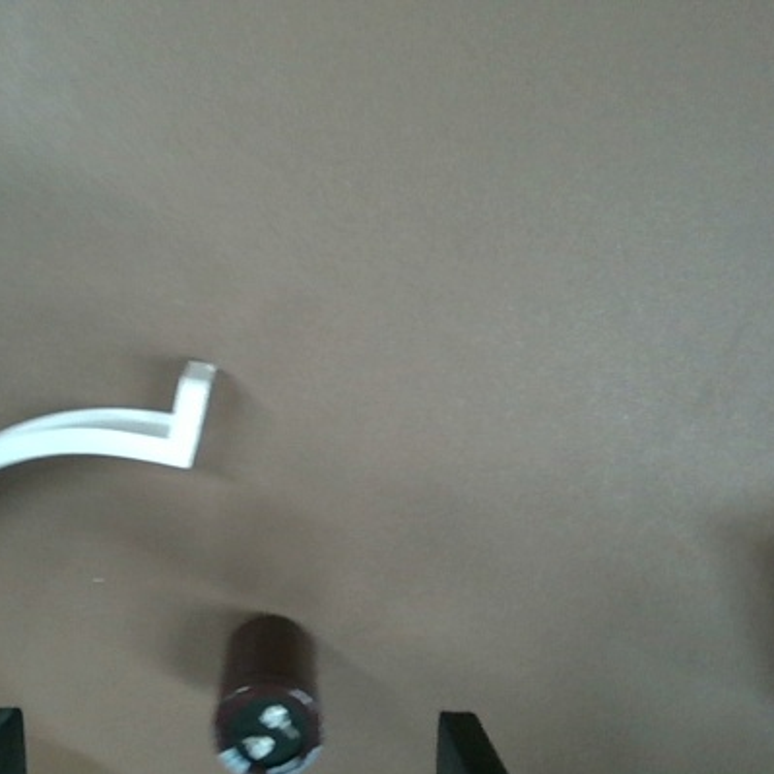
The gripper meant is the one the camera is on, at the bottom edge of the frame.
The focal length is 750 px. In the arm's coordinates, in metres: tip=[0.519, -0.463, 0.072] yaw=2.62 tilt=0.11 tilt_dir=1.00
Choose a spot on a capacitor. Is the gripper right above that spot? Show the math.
Capacitor: pixel (268, 732)
Spot straight below the gripper: (239, 680)
Offset right in the picture ≈ 0.008 m
Offset up in the picture ≈ -0.013 m
Picture right, in the arm's axes = (cos(yaw), sin(yaw)) = (cos(2.62), sin(2.62)) = (-0.867, 0.498)
Picture up, in the arm's axes = (-sin(yaw), cos(yaw)) = (-0.498, -0.867)
Move = offset right × picture right + offset up × picture up = 0.008 × (-0.867, 0.498) + (-0.013) × (-0.498, -0.867) = (0.000, 0.015) m
Target = tip + move = (0.519, -0.463) + (0.000, 0.015) = (0.519, -0.448) m
Length of the move = √(0.000² + 0.015²) = 0.015 m
Lined up (within 0.02 m)? 0.015 < 0.02, so yes
